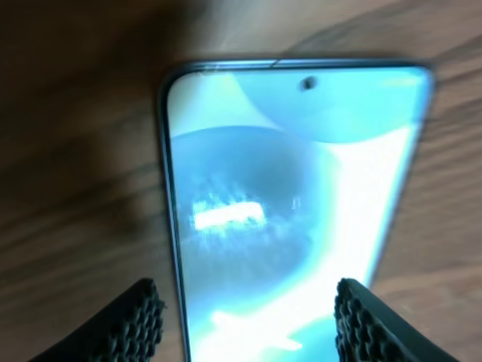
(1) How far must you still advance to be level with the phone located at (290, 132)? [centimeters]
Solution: ~2.3 centimetres
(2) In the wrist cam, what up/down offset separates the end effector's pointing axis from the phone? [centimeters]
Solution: 4.3 centimetres up
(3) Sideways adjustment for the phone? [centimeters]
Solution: 1.6 centimetres right
